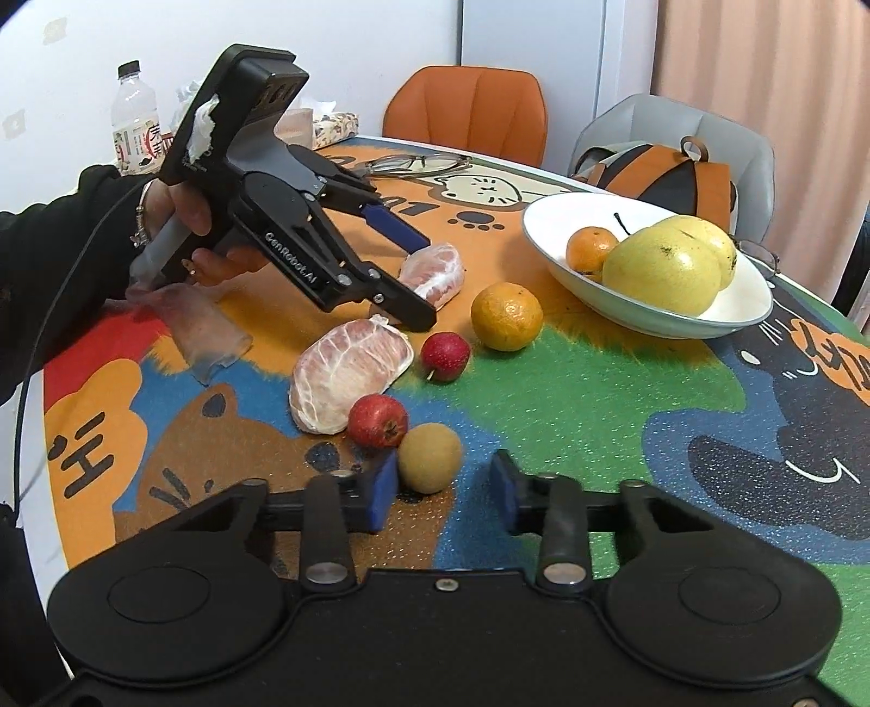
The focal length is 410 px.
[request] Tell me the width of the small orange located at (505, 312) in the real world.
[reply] 37 millimetres
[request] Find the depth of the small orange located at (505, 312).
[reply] 206 millimetres
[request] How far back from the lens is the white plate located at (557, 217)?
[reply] 316 millimetres
